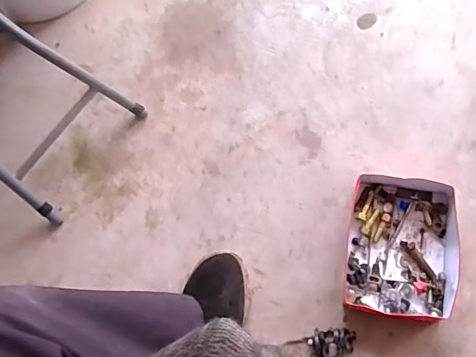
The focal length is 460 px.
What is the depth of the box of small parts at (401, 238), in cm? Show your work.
Edges: (403, 178), (404, 319)
True size ≈ 21.9 cm
Size in the image = sqrt((404 - 403)^2 + (319 - 178)^2) = 141 px
Depth = focal length * true size / size in the image = 460 * 21.9 / 141 = 71.4 cm
